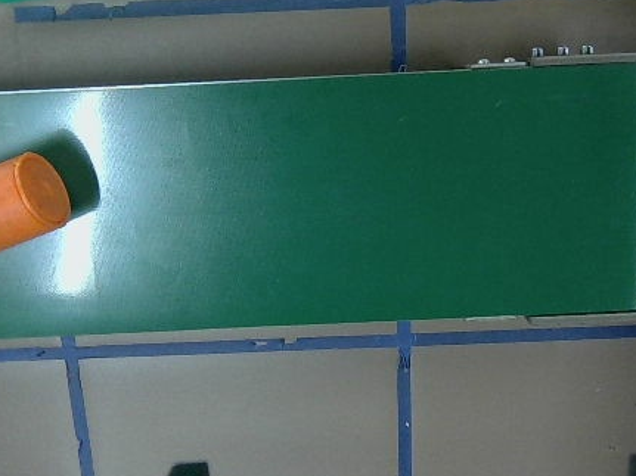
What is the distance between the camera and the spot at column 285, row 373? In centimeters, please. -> 51.6
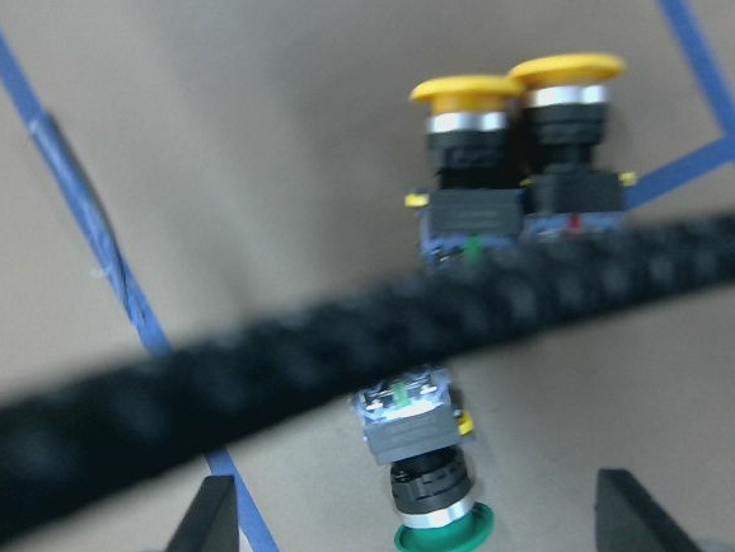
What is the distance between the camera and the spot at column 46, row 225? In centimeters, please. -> 23.7
